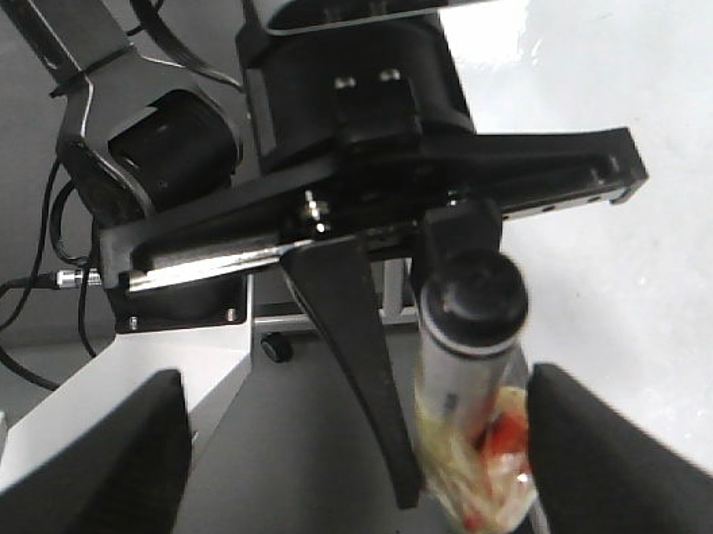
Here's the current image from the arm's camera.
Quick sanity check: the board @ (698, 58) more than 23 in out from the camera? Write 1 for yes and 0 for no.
0
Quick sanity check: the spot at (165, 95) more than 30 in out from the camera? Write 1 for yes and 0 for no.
0
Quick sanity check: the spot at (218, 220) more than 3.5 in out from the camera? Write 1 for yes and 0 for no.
1
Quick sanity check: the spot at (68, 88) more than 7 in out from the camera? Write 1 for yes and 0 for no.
1
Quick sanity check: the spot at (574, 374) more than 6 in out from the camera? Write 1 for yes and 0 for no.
1
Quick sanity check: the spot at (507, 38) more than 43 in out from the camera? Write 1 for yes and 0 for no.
0
